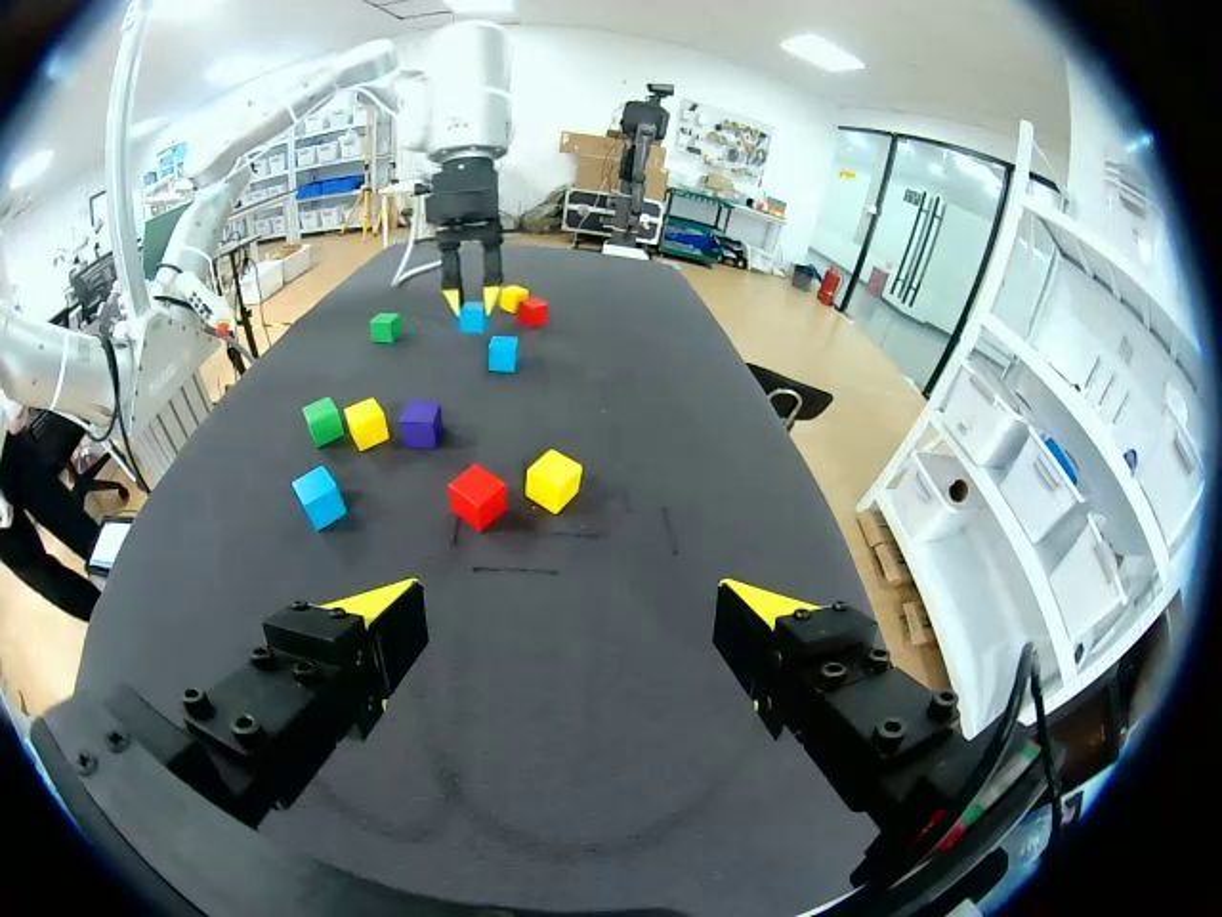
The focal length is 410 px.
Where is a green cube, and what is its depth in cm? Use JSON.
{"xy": [325, 419], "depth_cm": 30.4}
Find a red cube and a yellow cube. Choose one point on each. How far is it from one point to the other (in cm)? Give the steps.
Red cube: at (478, 491), depth ≈ 27.1 cm
Yellow cube: at (554, 478), depth ≈ 29.1 cm
Gap in the image plane ≈ 5.2 cm
Depth gap = 29.1 - 27.1 = 2.0 cm
Distance = √(gap in the image plane² + depth gap²) = √(5.2² + 2.0²) = 5.6 cm
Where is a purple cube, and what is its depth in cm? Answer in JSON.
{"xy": [422, 415], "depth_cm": 32.2}
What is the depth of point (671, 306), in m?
0.664
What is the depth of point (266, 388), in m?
0.362
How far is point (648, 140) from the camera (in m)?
2.019
